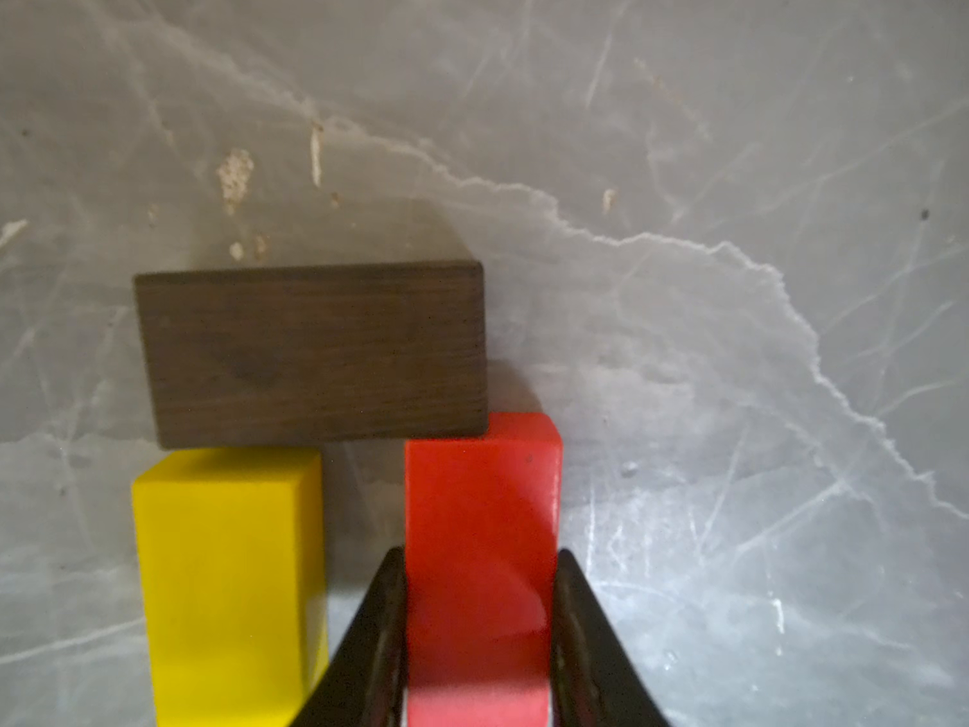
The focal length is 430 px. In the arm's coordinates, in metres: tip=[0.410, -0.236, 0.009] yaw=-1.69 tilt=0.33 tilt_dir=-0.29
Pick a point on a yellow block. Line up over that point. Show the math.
Yellow block: at (228, 557)
Spot straight below the gripper: (471, 572)
Offset right in the image ~ -0.047 m
Offset up in the image ~ 0.013 m
Image right, in the arm's axes = (cos(yaw), sin(yaw)) = (cos(-1.69), sin(-1.69)) = (-0.119, -0.993)
Image up, in the arm's axes = (-sin(yaw), cos(yaw)) = (0.993, -0.119)
Move = offset right * image right + offset up * image up = -0.047 * (-0.119, -0.993) + 0.013 * (0.993, -0.119) = (0.019, 0.045) m
New position = tip + move = (0.410, -0.236) + (0.019, 0.045) = (0.429, -0.191) m
Length of the move = sqrt(0.019**2 + 0.045**2) = 0.049 m
Lined up to begin with (within 0.02 m)? 0.049 >= 0.02, so no
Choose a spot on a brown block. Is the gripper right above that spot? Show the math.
Brown block: at (311, 353)
Spot straight below the gripper: (471, 572)
Offset right in the image ~ -0.029 m
Offset up in the image ~ 0.049 m
Image right, in the arm's axes = (cos(yaw), sin(yaw)) = (cos(-1.69), sin(-1.69)) = (-0.119, -0.993)
Image up, in the arm's axes = (-sin(yaw), cos(yaw)) = (0.993, -0.119)
Move = offset right * image right + offset up * image up = -0.029 * (-0.119, -0.993) + 0.049 * (0.993, -0.119) = (0.052, 0.023) m
New position = tip + move = (0.410, -0.236) + (0.052, 0.023) = (0.462, -0.213) m
Length of the move = sqrt(0.052**2 + 0.023**2) = 0.057 m
Lined up (within 0.02 m)? 0.057 >= 0.02, so no
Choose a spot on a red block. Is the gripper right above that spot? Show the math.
Red block: at (481, 483)
Spot straight below the gripper: (471, 572)
Offset right in the image ~ 0.001 m
Offset up in the image ~ 0.025 m
Image right, in the arm's axes = (cos(yaw), sin(yaw)) = (cos(-1.69), sin(-1.69)) = (-0.119, -0.993)
Image up, in the arm's axes = (-sin(yaw), cos(yaw)) = (0.993, -0.119)
Move = offset right * image right + offset up * image up = 0.001 * (-0.119, -0.993) + 0.025 * (0.993, -0.119) = (0.025, -0.004) m
New position = tip + move = (0.410, -0.236) + (0.025, -0.004) = (0.435, -0.240) m
Length of the move = sqrt(0.025**2 + (-0.004)**2) = 0.025 m
Lined up (within 0.02 m)? 0.025 >= 0.02, so no
